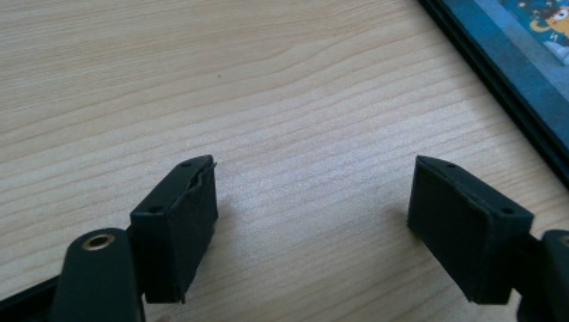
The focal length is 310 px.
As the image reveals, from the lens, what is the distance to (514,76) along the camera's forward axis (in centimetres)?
12.2

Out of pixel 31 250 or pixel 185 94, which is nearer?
pixel 31 250

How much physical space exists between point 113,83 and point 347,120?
105mm

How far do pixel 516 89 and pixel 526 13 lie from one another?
0.047 metres

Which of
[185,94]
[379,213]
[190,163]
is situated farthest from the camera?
[185,94]

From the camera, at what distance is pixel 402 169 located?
0.374 feet

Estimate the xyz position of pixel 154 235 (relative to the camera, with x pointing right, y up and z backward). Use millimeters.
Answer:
(-27, -15, -62)

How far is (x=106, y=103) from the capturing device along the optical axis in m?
0.131

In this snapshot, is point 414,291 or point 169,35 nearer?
point 414,291

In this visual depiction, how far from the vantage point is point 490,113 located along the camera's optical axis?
12.7 centimetres

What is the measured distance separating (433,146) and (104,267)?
11.3cm

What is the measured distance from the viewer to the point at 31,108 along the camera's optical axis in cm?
12.9

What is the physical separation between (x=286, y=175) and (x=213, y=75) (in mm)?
61

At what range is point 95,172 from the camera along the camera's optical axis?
0.375 ft

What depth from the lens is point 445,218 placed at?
74 millimetres

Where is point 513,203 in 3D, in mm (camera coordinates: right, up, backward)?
(48, -9, -63)

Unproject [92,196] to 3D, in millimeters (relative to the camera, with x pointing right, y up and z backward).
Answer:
(-69, -13, -109)

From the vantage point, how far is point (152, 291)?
0.066 metres

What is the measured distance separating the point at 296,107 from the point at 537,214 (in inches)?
3.74

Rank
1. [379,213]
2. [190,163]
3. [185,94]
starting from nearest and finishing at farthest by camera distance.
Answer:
[190,163]
[379,213]
[185,94]

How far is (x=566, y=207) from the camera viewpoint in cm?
10.6

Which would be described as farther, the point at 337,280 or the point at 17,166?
the point at 17,166
